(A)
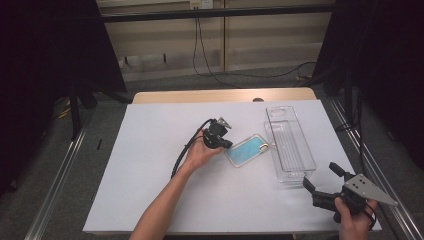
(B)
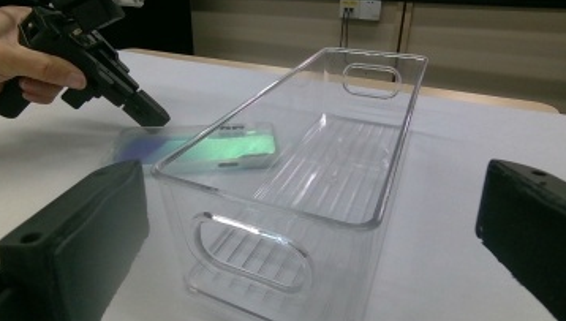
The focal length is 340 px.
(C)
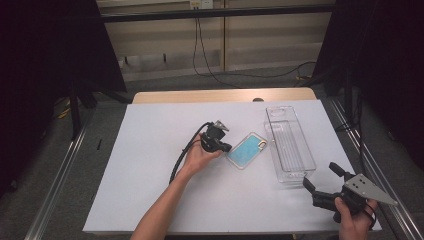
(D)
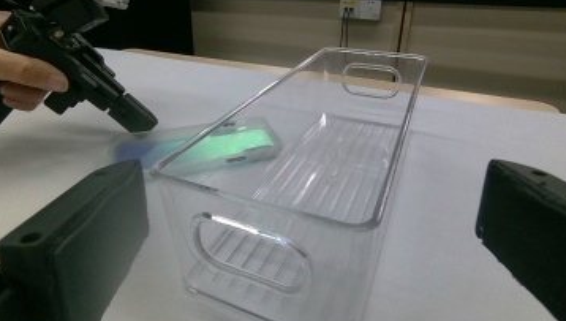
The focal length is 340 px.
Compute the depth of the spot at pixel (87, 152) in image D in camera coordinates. 309mm.
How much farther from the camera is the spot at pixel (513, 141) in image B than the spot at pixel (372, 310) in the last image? 147mm.
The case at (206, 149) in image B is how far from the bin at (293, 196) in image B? 92mm.
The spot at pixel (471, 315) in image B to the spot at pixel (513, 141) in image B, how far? 215mm.
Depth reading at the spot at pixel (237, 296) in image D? 179mm.
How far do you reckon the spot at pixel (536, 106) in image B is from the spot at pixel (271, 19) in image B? 1287mm.
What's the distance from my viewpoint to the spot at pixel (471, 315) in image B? 173mm.
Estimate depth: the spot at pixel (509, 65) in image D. 1309mm.
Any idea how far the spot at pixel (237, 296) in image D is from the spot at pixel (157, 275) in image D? 50mm.
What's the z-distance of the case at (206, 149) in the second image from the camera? 181mm.
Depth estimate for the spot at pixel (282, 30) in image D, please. 1547mm.
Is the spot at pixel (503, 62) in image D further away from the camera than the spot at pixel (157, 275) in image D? Yes.
